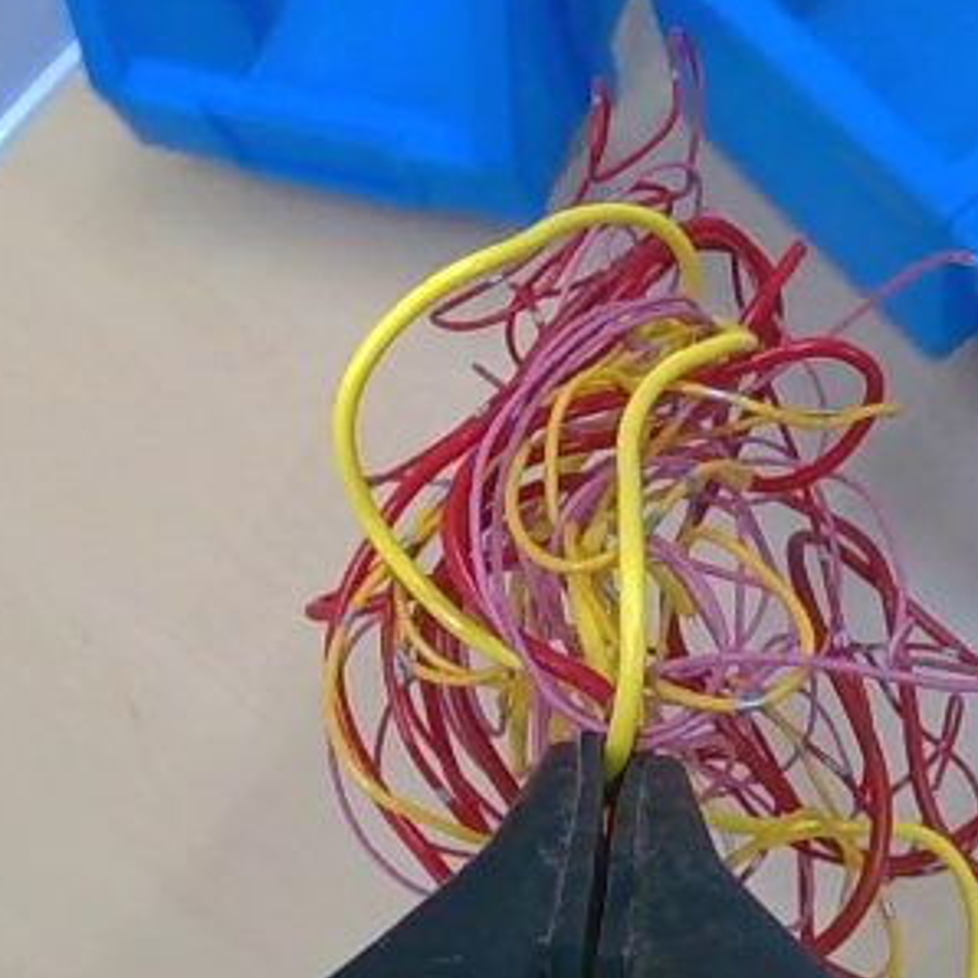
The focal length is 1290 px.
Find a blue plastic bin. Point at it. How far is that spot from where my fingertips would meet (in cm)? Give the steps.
Where the fingertips would meet: pixel (618, 772), depth ≈ 14.9 cm
Blue plastic bin: pixel (356, 8), depth ≈ 46.6 cm
Ahead = object depth - fingertip depth = 46.6 - 14.9 = 31.7 cm
Right of the fingertips ≈ -10.8 cm
Down from the fingertips ≈ -24.4 cm
Distance = √(ahead² + right² + down²) = √(31.7² + (-10.8)² + (-24.4)²) = 41.4 cm
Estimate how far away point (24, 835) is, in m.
0.41
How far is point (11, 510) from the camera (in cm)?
44.0
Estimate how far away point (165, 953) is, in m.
0.39
